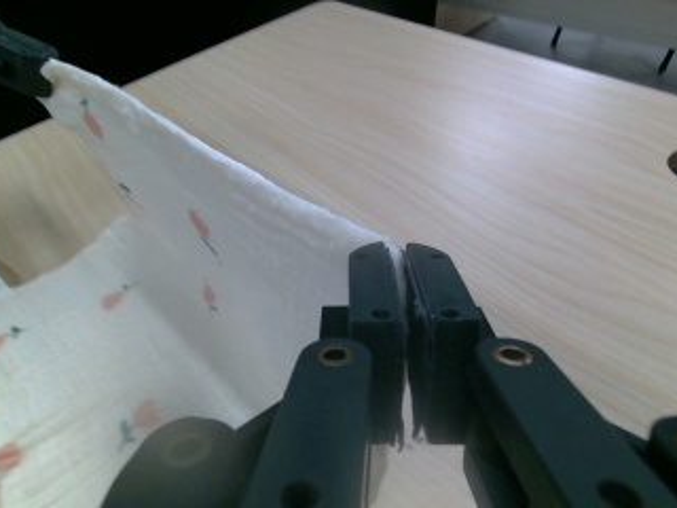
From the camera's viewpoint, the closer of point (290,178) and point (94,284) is point (94,284).
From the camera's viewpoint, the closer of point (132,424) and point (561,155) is point (132,424).
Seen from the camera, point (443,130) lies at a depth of 0.401m.
